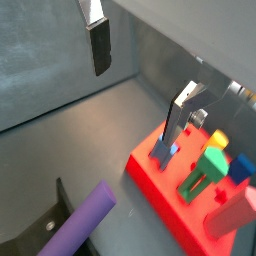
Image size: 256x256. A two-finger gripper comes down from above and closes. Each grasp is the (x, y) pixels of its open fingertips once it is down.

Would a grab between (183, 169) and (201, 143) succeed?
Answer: No

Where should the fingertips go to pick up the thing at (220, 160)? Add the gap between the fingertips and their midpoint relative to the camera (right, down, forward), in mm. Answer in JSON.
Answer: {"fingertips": [[193, 152], [221, 190]], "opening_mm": 64, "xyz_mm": [146, 57, 277]}

